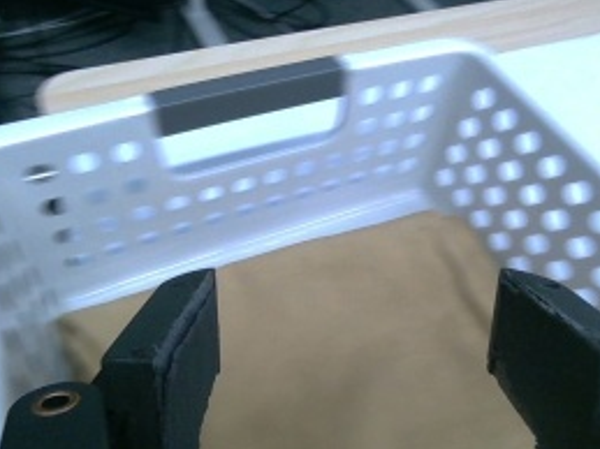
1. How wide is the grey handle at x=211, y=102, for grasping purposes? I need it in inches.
0.6 inches
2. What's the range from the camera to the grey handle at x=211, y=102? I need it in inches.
7.2 inches
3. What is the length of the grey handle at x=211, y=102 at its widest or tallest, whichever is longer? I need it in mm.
74 millimetres
